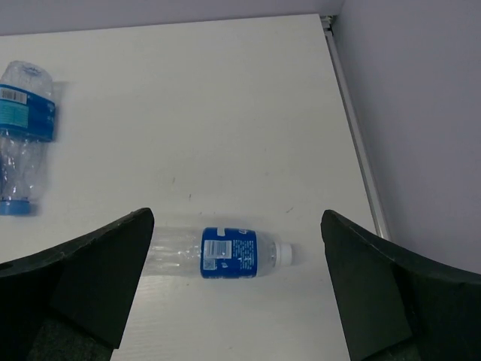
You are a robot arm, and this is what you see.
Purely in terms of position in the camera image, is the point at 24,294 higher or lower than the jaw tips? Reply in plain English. In the camera image, the point at 24,294 appears lower than the jaw tips.
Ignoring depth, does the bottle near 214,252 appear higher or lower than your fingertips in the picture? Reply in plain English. In the picture, the bottle near 214,252 appears lower than the fingertips.
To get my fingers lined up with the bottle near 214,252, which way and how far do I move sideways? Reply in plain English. Should be 3.4 cm left.
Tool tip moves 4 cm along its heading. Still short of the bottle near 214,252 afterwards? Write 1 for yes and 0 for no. 1
